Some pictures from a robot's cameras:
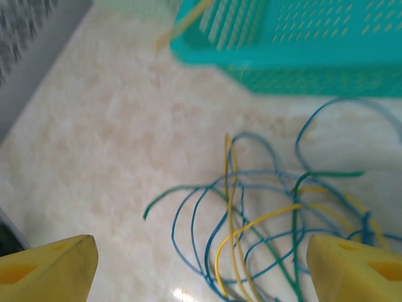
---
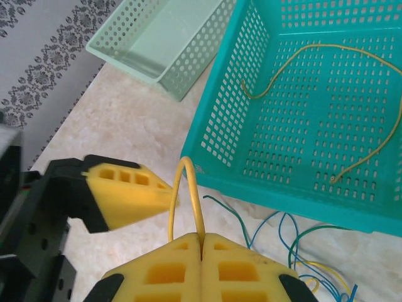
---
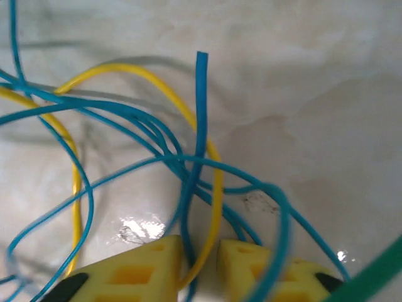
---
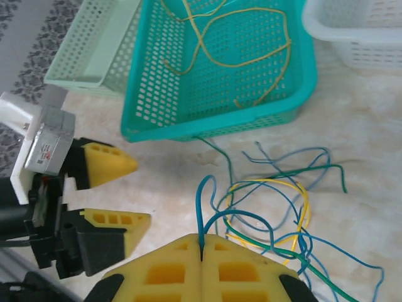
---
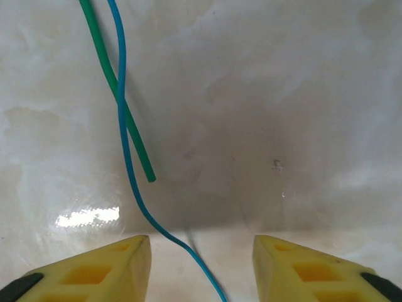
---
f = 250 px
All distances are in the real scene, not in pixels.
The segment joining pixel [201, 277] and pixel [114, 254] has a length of 5.0 cm.
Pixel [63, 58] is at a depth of 8.2 cm.
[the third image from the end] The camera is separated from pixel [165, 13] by 8.4 cm.
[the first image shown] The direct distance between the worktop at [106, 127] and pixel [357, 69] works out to 31.7 cm.
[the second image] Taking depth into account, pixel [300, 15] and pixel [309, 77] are 10.8 cm apart.
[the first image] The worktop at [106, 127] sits 36.6 cm from the camera.
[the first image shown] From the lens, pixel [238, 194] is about 24.2 cm away.
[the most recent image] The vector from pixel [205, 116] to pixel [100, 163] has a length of 4.3 cm.
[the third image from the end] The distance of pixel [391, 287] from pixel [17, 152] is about 14.9 cm.
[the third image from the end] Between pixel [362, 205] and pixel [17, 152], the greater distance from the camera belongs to pixel [17, 152].
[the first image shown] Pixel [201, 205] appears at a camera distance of 25.4 cm.
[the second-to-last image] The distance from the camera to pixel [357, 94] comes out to 31.0 cm.
